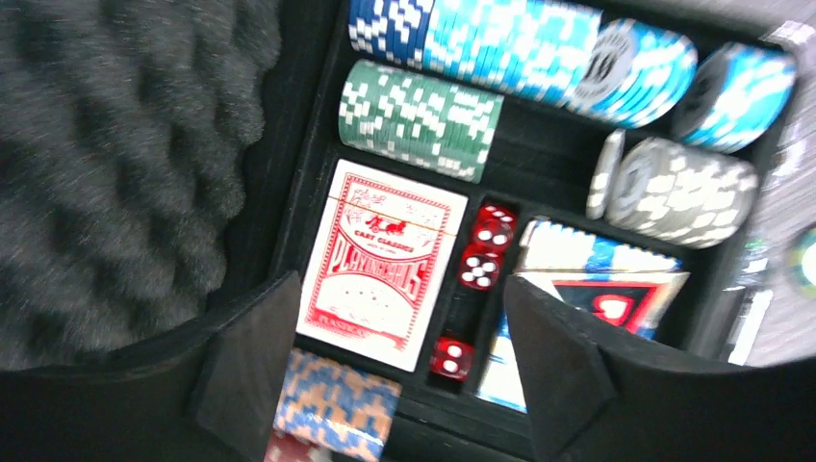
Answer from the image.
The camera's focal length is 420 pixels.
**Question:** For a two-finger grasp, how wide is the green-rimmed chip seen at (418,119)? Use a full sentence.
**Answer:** To fit around the green-rimmed chip seen at (418,119), the fingers should spread 0.038 metres.

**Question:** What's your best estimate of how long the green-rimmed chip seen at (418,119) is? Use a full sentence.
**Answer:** Tip to tip, the green-rimmed chip seen at (418,119) measures about 0.067 metres.

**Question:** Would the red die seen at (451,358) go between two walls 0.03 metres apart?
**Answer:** yes

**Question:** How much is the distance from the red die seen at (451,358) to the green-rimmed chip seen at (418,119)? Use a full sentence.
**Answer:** As the crow flies, the red die seen at (451,358) to the green-rimmed chip seen at (418,119) is 0.113 metres.

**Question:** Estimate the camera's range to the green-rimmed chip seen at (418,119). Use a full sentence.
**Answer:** The distance from the camera to the green-rimmed chip seen at (418,119) is 0.176 metres.

